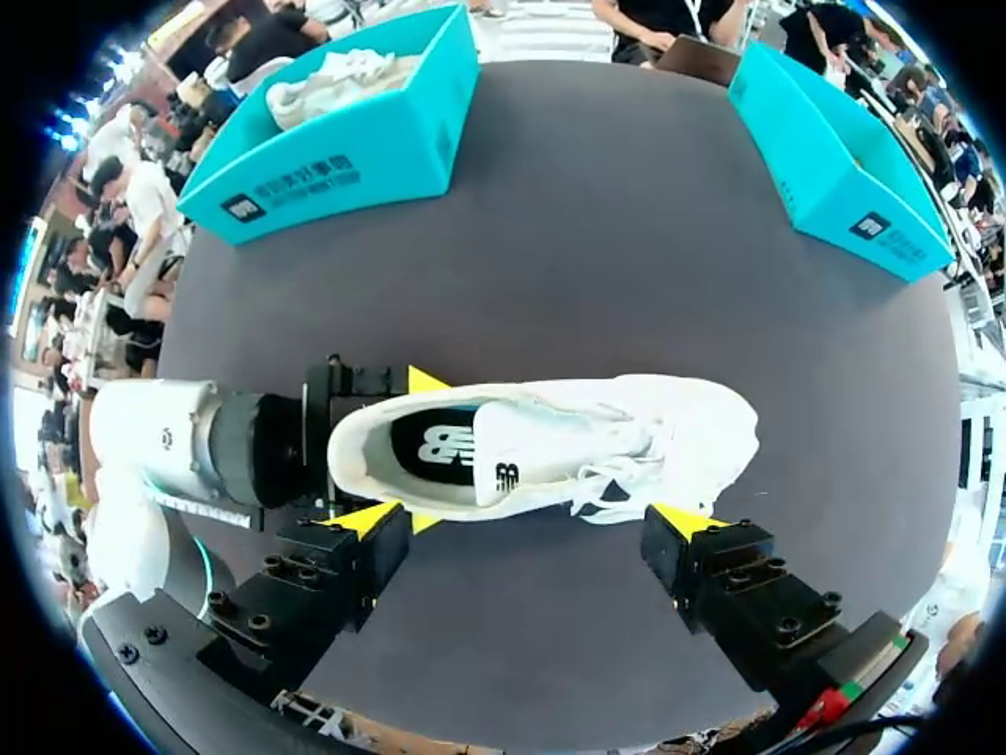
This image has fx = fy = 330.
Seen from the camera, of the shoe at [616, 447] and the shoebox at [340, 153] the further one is the shoebox.
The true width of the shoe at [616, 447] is 64 mm.
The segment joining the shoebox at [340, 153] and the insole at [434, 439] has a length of 275 mm.
